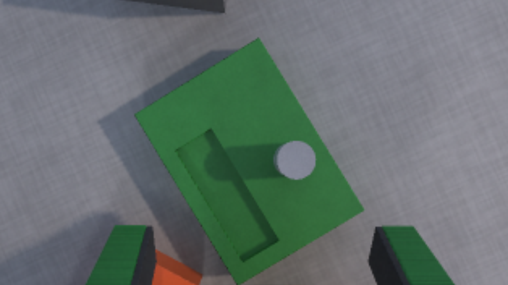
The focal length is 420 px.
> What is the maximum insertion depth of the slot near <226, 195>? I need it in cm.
about 0.5 centimeters
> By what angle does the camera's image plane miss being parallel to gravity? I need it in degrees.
about 88 deg
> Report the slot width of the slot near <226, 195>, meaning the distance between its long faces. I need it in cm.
about 2.1 centimeters
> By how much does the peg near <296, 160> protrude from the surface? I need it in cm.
about 2.3 centimeters
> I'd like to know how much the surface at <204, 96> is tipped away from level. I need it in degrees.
about 0 deg
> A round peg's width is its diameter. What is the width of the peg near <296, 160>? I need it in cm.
about 1.6 centimeters
